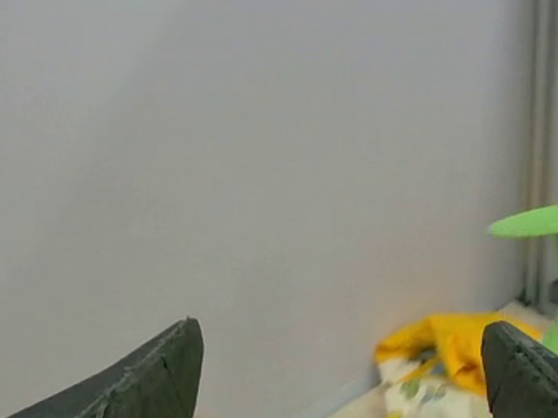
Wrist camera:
**Question:** How far is the point at (x=163, y=123) from me, looking through this camera?
Options: 555 mm | 298 mm | 1033 mm | 160 mm
**Answer:** 555 mm

**Question:** The point at (x=90, y=290) from the point at (x=543, y=327), distance?
Options: 605 mm | 1000 mm
**Answer:** 605 mm

**Question:** Estimate the camera's range to the point at (x=515, y=407).
Options: 115 mm | 62 mm
**Answer:** 115 mm

**Question:** Is the point at (x=444, y=183) farther from the camera than the point at (x=90, y=290), or is it the other way around?
Options: the point at (x=90, y=290) | the point at (x=444, y=183)
**Answer:** the point at (x=444, y=183)

**Question:** Can you tell how far the point at (x=453, y=110) is from the camera?
Options: 1294 mm | 736 mm
**Answer:** 736 mm

**Question:** How far do you reckon the point at (x=163, y=123) is from the point at (x=453, y=110)?
Options: 366 mm | 717 mm
**Answer:** 366 mm

**Question:** Quick one: depth of the point at (x=527, y=205)?
Options: 846 mm | 521 mm
**Answer:** 846 mm

**Question:** Is the separation between the point at (x=543, y=327) and the camera under 330 mm?
Options: Yes | No
**Answer:** No

